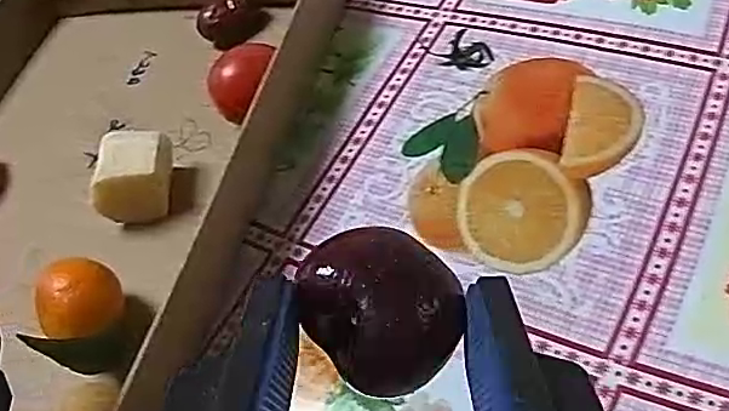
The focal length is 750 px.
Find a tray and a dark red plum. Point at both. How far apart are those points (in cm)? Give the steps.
Tray: at (285, 47), depth ≈ 28.1 cm
Dark red plum: at (379, 307), depth ≈ 11.3 cm
Offset across the image ≈ 6.3 cm
Depth offset = 28.1 − 11.3 = 16.8 cm
Straight-line distance = √(offset across the image² + depth offset²) = √(6.3² + 16.8²) = 17.9 cm
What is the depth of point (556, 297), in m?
0.21
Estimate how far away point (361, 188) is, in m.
0.27
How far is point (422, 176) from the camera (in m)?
0.26
